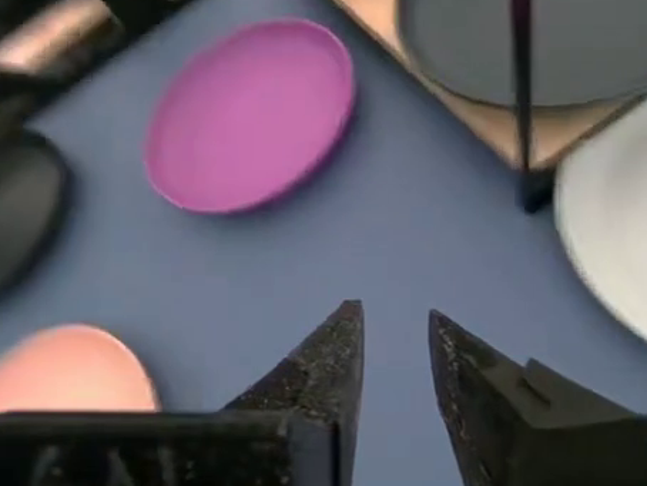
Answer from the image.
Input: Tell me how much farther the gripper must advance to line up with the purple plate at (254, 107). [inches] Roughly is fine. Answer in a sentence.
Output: Along where the gripper points, the separation between its tips and the purple plate at (254, 107) is 13 in.
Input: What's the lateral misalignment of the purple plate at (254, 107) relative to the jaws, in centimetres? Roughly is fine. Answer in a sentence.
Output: Lining my fingers up with the purple plate at (254, 107) takes a sideways move of 9 cm left.
